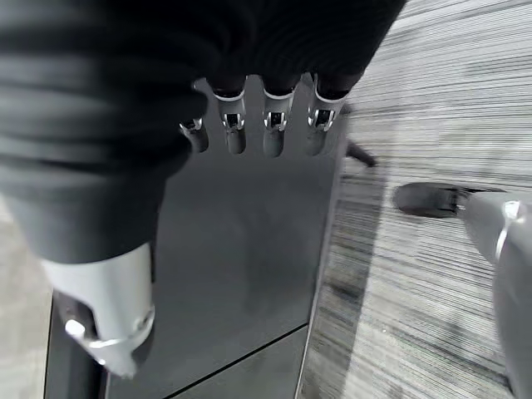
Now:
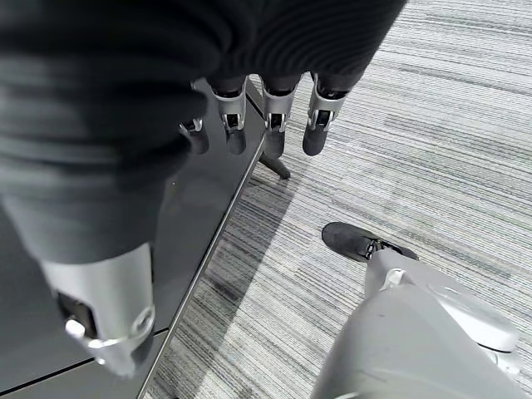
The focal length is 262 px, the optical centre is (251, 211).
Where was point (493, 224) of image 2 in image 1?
out of view
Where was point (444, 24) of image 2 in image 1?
out of view
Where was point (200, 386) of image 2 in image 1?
[343, 390]
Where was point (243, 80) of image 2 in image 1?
on the gripper
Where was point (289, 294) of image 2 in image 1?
[416, 281]
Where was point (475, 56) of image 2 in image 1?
out of view
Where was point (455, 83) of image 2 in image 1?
out of view
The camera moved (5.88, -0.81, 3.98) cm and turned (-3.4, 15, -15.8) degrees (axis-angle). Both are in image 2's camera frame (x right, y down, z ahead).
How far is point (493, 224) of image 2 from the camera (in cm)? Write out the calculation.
Match in image 1: out of view, so can't triangulate
Estimated depth ≈ 47.3 cm
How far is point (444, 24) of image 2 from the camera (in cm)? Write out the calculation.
Match in image 1: out of view, so can't triangulate
Estimated depth ≈ 55.6 cm
